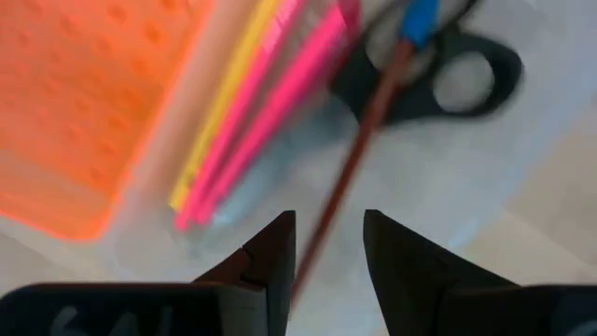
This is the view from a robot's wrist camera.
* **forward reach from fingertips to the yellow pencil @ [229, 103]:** 3.1 centimetres.
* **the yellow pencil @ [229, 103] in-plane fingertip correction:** Left by 4.0 centimetres, up by 3.7 centimetres.
